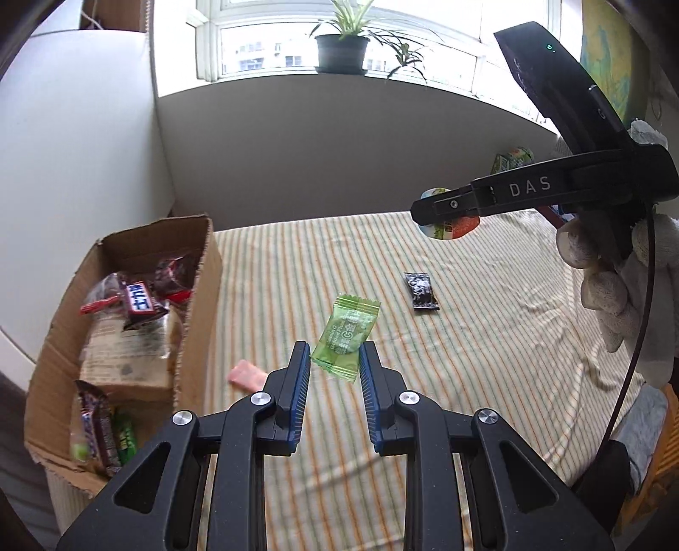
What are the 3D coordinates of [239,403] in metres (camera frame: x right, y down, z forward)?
(-0.031, 0.039, 0.074)

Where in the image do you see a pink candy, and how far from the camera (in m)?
(248, 374), 0.189 m

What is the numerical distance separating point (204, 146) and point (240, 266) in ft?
1.654

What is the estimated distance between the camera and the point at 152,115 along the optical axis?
1.394 ft

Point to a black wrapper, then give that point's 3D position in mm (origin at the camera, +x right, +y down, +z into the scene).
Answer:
[419,292], at (85, 11, 252)

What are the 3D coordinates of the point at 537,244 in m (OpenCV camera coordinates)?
(0.343, -0.063, 0.343)

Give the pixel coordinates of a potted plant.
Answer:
(341, 46)

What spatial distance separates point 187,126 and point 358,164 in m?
0.498

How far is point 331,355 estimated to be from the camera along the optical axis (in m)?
0.120

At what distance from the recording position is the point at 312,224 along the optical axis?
33.3cm

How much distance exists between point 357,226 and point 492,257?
0.192 meters

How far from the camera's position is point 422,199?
0.160 m

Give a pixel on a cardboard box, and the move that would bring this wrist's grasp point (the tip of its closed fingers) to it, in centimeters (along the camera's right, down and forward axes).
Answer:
(197, 305), offset (-10.1, -1.7, 4.1)

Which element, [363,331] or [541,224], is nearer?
[363,331]

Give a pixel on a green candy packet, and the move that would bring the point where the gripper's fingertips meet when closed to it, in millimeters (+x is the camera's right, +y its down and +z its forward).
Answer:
(346, 333), offset (6, -9, -5)

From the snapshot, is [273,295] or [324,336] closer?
[324,336]

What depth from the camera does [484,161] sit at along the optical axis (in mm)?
780

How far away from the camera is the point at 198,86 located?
0.442 metres

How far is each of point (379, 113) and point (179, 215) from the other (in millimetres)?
655

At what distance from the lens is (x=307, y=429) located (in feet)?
0.539

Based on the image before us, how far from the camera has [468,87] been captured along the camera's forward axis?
1.194 metres

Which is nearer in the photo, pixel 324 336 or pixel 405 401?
pixel 405 401
